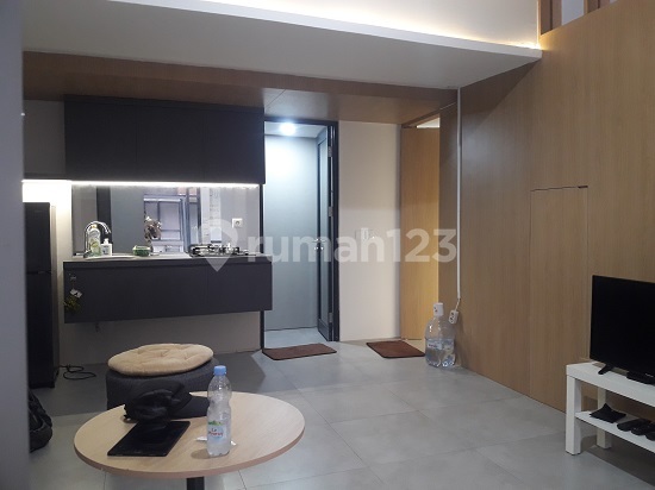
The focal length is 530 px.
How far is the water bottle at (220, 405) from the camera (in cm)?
137.9
